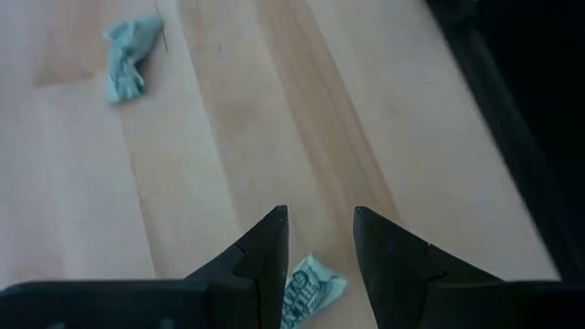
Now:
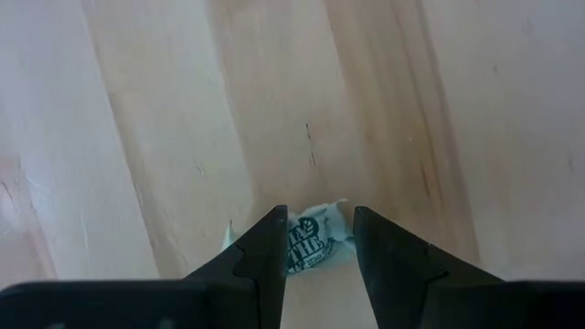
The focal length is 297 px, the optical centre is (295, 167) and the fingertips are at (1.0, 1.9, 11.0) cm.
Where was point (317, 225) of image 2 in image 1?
[306, 274]
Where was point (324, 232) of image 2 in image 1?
[313, 277]
